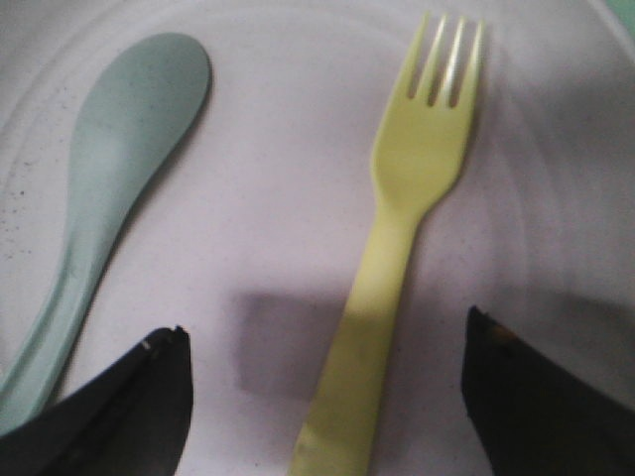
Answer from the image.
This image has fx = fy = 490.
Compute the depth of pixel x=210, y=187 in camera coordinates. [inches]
6.3 inches.
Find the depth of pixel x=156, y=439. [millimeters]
96 millimeters.
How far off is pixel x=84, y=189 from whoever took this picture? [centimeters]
15.9 centimeters.
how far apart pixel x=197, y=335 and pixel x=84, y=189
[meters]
0.060 meters.
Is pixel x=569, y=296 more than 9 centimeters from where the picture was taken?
Yes.
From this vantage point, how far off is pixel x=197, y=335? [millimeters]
155 millimeters.
